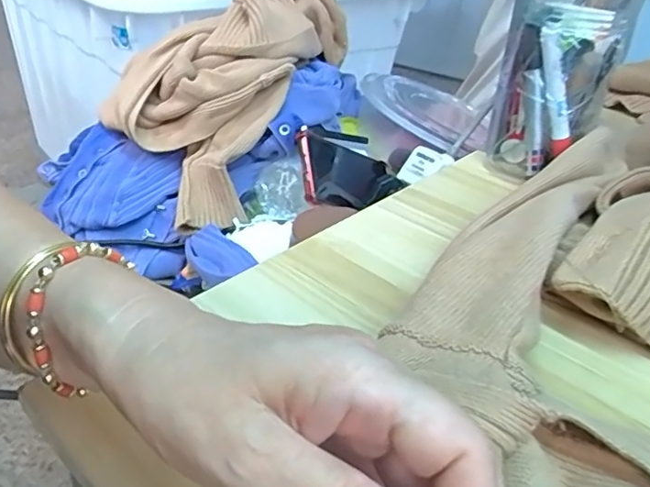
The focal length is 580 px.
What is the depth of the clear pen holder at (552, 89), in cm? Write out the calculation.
Edge pixels: (579, 5), (528, 177)
Real span ≈ 16.6 cm
Span in pixels = √((579 − 528)² + (177 − 5)²) = 179 px
Distance = focal length × real span / span in pixels = 580 × 16.6 / 179 = 53.8 cm
